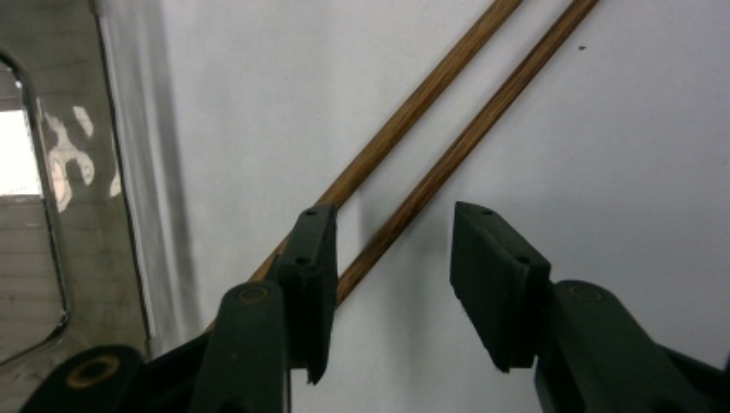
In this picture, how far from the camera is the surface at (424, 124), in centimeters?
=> 11 centimeters.
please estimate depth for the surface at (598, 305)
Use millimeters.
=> 63 millimeters.
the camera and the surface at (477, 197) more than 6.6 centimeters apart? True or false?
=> True.
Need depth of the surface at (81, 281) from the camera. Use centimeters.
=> 12 centimeters.
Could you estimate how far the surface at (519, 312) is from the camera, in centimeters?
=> 7 centimeters.
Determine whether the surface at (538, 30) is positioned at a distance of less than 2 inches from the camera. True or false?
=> False.
